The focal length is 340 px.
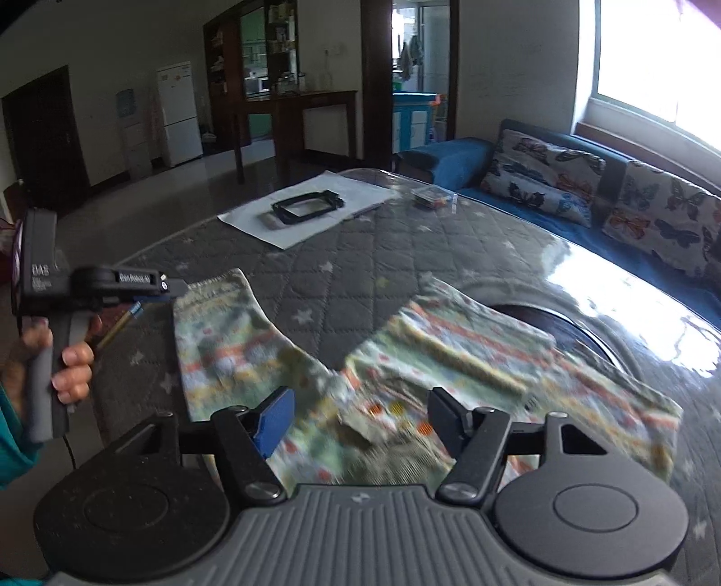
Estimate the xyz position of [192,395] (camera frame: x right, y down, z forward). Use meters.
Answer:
(-0.155, 0.076, 0.274)

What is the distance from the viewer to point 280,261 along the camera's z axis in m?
0.449

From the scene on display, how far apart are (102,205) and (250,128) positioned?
7.144ft

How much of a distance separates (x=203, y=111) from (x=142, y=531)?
5.228 m

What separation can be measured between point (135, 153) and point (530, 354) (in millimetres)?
4935

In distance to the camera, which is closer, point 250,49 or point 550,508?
point 550,508

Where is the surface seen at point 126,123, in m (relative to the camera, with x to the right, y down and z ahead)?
(-3.122, -2.518, 3.096)

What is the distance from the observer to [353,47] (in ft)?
6.823

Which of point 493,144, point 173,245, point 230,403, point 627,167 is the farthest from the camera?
point 493,144

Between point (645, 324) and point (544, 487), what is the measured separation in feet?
1.493

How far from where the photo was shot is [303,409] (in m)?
0.260

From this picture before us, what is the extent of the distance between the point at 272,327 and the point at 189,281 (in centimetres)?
17.8

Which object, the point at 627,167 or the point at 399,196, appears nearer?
the point at 399,196

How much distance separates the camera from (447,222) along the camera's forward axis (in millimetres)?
536

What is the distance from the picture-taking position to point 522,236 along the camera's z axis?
1.662ft

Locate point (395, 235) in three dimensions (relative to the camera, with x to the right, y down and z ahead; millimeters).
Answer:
(52, -116, 499)

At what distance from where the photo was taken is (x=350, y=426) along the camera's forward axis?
9.76 inches

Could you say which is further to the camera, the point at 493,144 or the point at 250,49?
the point at 250,49

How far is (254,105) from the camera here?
2288 mm

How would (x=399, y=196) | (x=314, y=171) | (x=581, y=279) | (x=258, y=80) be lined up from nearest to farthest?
1. (x=581, y=279)
2. (x=399, y=196)
3. (x=314, y=171)
4. (x=258, y=80)

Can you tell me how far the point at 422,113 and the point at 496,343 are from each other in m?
3.556

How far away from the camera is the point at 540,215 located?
1.359 m

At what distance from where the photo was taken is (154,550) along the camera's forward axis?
3.6cm
